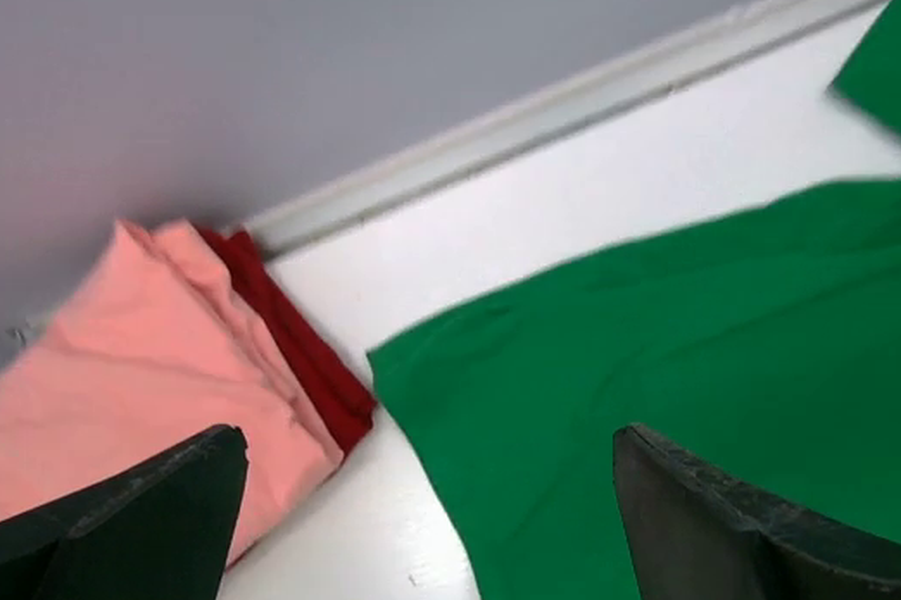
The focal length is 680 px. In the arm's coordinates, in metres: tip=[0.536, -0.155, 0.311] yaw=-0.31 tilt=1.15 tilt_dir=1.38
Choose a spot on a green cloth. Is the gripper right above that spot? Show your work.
Green cloth: pixel (805, 338)
Spot straight below the gripper: (566, 491)
Offset right in the picture ≈ 0.142 m
Offset up in the picture ≈ 0.083 m
Picture right, in the arm's axes = (cos(yaw), sin(yaw)) = (cos(-0.31), sin(-0.31)) = (0.952, -0.305)
Picture up, in the arm's axes = (-sin(yaw), cos(yaw)) = (0.305, 0.952)
Move = offset right × picture right + offset up × picture up = 0.142 × (0.952, -0.305) + 0.083 × (0.305, 0.952) = (0.160, 0.036) m
New position = tip + move = (0.536, -0.155) + (0.160, 0.036) = (0.696, -0.119) m
Distance to move = √(0.160² + 0.036²) = 0.164 m
Lined up (within 0.02 m)? 0.164 ≥ 0.02, so no
